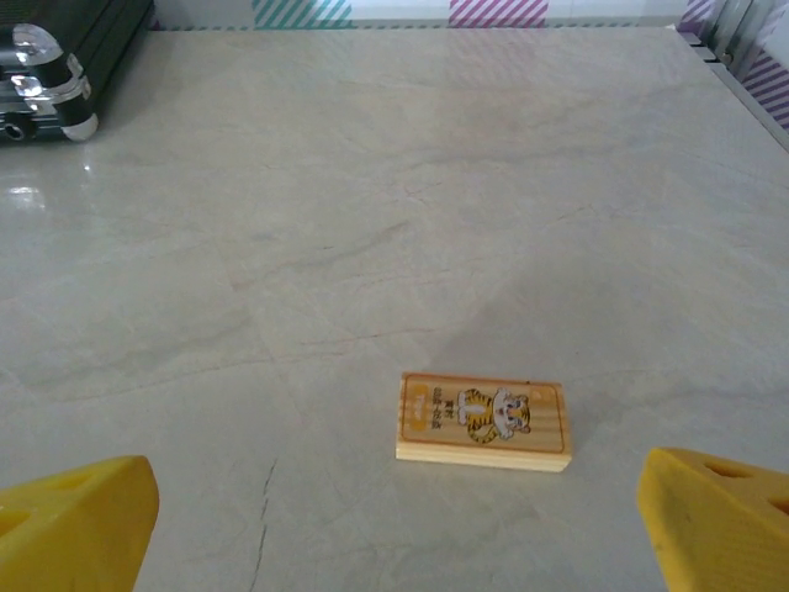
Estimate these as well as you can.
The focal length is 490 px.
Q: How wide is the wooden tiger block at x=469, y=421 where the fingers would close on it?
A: 32 mm
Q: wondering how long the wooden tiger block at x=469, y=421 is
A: 60 mm
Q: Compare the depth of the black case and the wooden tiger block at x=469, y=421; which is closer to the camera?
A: The wooden tiger block
